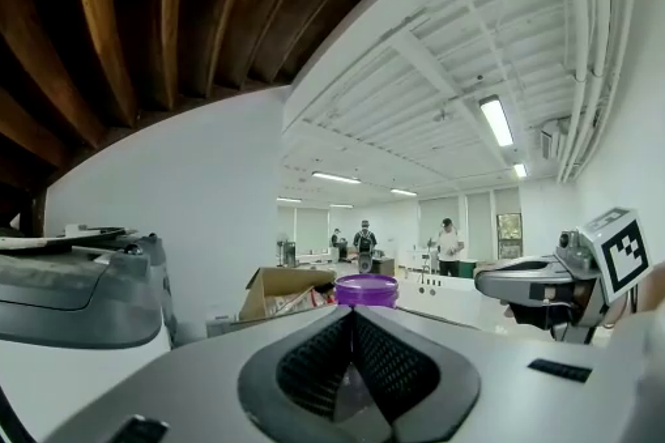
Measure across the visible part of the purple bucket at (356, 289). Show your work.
True span ≈ 14.4 cm
Edge pixels: (335, 288), (397, 292)
Span in the image = √((397 - 335)² + (292 - 288)²) = 62 px
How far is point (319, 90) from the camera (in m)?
1.58
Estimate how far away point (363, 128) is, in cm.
273.5
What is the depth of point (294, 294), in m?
1.17
